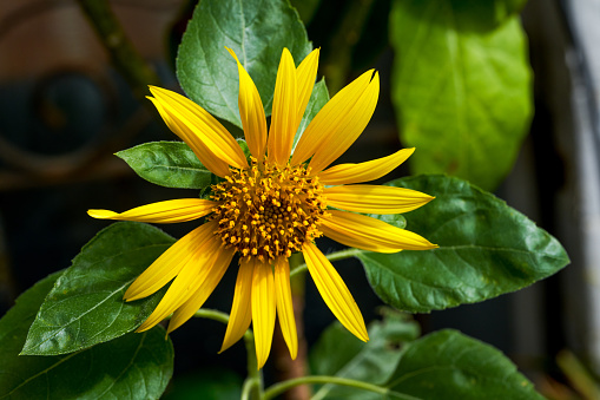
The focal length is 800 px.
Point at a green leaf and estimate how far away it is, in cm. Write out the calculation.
Position in the image: (463, 249)
Opposite edges: (364, 266), (553, 237)
Size in pixels = sqrt((553 - 364)^2 + (266 - 237)^2) = 191 px
Real size ≈ 5.6 cm
Distance = focal length * real size / size in pixels = 800 * 5.6 / 191 = 23.5 cm
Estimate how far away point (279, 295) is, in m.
0.202
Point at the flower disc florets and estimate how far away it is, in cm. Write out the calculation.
Position in the image: (269, 209)
Opposite edges: (211, 217), (324, 202)
Size in pixels = sqrt((324 - 211)^2 + (217 - 202)^2) = 114 px
Real size ≈ 3.0 cm
Distance = focal length * real size / size in pixels = 800 * 3.0 / 114 = 21.1 cm
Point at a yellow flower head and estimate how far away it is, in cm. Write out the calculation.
Position in the image: (272, 204)
Opposite edges: (169, 332), (378, 79)
Size in pixels = sqrt((378 - 169)^2 + (332 - 79)^2) = 328 px
Real size ≈ 8.4 cm
Distance = focal length * real size / size in pixels = 800 * 8.4 / 328 = 20.5 cm
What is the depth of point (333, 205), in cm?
20.9
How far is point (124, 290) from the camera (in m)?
0.202
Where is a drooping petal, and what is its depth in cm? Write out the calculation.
Position in the image: (160, 211)
Opposite edges: (87, 214), (216, 204)
Size in pixels = sqrt((216 - 87)^2 + (214 - 204)^2) = 129 px
Real size ≈ 3.2 cm
Distance = focal length * real size / size in pixels = 800 * 3.2 / 129 = 19.8 cm
